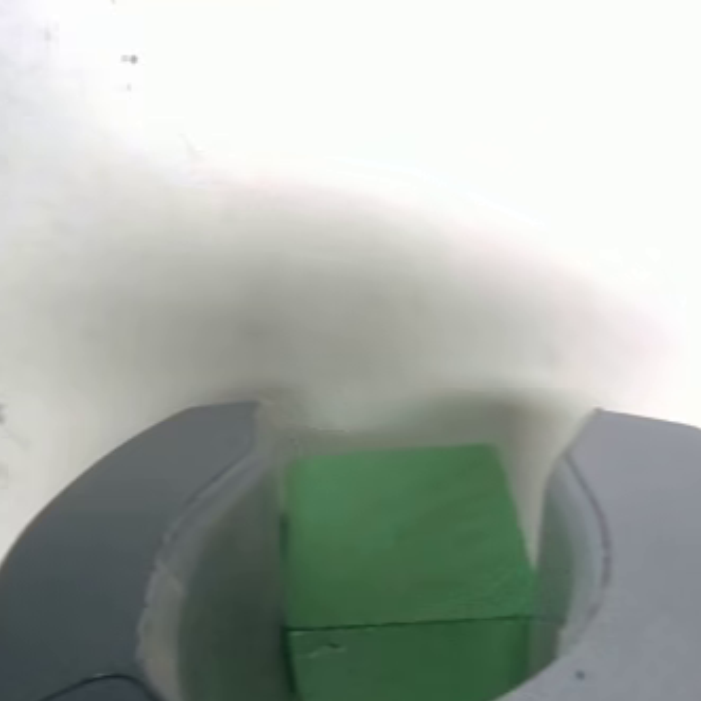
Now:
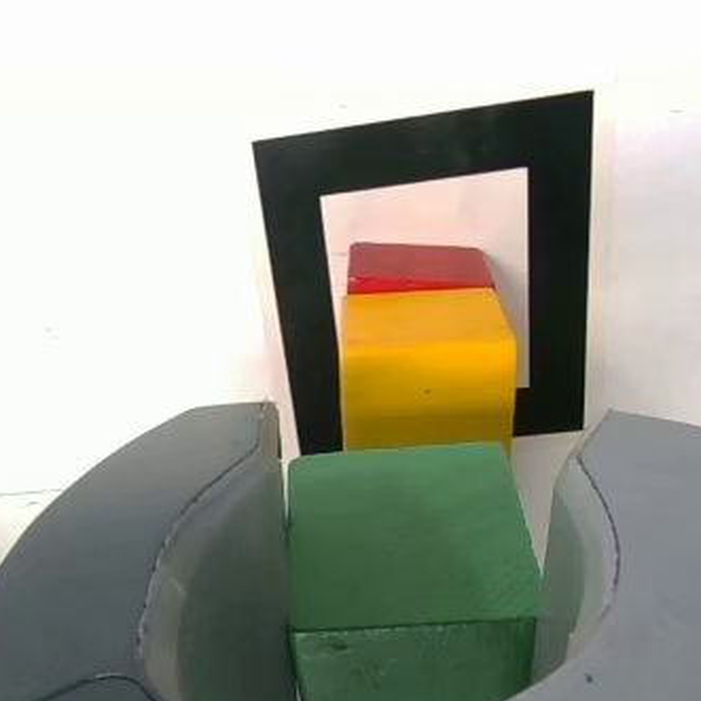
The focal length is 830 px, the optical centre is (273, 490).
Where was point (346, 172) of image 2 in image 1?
out of view
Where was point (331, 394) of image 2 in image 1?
out of view
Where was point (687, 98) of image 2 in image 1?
out of view
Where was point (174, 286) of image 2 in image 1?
out of view
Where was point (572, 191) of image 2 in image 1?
out of view
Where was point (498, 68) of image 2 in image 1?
out of view
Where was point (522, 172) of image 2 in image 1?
out of view
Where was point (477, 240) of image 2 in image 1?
out of view
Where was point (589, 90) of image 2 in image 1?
out of view
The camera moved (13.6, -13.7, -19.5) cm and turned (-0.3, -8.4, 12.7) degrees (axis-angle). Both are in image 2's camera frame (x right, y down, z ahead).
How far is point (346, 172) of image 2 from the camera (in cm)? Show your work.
Match in image 1: out of view, so can't triangulate
Estimated depth: about 24.7 cm
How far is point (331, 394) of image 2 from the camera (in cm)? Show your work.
Match in image 1: out of view, so can't triangulate
Estimated depth: about 28.3 cm
